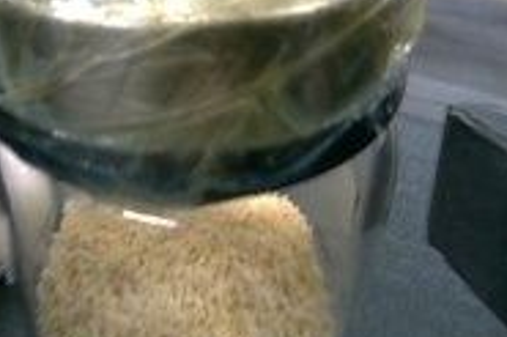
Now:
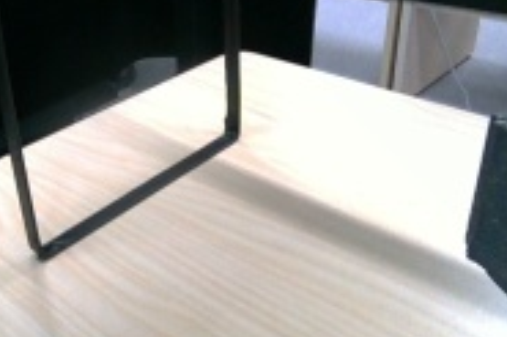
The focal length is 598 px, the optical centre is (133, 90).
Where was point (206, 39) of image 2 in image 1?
hidden
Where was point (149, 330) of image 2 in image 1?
out of view
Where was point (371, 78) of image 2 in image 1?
hidden
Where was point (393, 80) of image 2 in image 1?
hidden
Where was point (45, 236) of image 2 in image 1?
out of view
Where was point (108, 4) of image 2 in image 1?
out of view
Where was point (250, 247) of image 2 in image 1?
out of view
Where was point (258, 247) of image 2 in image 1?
out of view
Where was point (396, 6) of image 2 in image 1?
out of view
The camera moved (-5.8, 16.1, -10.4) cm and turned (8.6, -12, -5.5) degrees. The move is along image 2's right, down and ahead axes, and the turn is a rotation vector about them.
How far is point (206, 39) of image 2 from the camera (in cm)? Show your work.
Same point in image 1: hidden, so can't triangulate
Depth by eye ≈ 129.4 cm
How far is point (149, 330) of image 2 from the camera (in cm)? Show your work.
Same point in image 1: out of view, so can't triangulate
Depth by eye ≈ 31.8 cm
